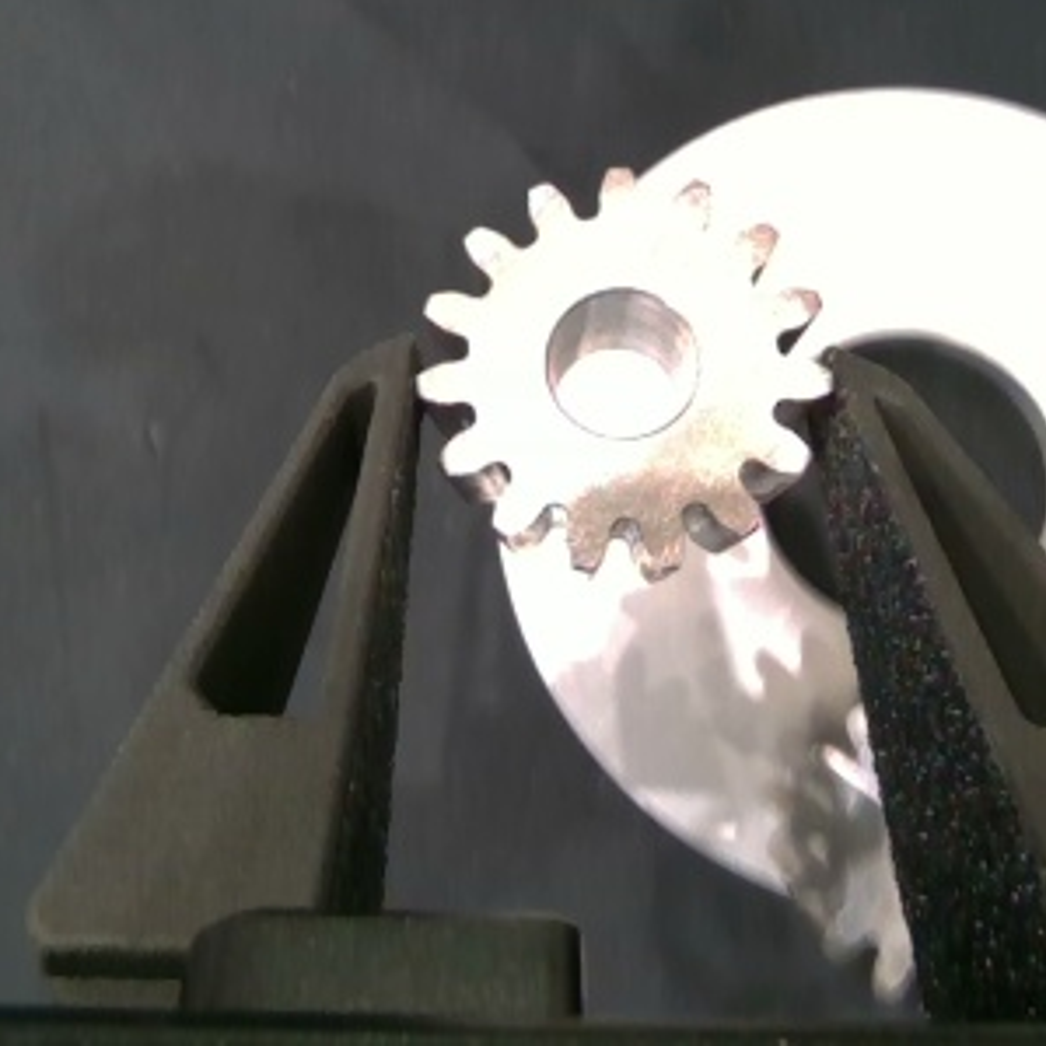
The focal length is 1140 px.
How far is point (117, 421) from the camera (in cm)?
20.7
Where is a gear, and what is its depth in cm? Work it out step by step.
Pixel: (617, 348)
Opposite edges: (579, 568), (658, 206)
Apparent size = √((658 − 579)² + (568 − 206)²) = 371 px
Actual size ≈ 3.7 cm
Depth = focal length × actual size ÷ apparent size = 1140 × 3.7 ÷ 371 = 11.4 cm
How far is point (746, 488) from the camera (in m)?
0.113
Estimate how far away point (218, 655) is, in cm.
8.1
